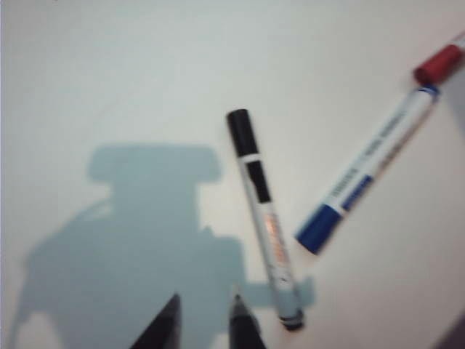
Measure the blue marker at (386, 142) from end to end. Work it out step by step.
Real size ≈ 14.4 cm
Edges: (304, 246), (432, 85)
Size in the image = √((432 - 304)² + (246 - 85)²) = 206 px
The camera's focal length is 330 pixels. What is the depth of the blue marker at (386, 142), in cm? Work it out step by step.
Depth = focal length · real size / size in the image = 330 · 14.4 / 206 = 23.1 cm
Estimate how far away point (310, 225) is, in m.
0.217
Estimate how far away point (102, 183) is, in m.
0.224
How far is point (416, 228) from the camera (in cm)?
23.2
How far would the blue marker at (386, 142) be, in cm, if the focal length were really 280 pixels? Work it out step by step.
Depth = focal length · real size / size in the image = 280 · 14.4 / 206 = 19.6 cm
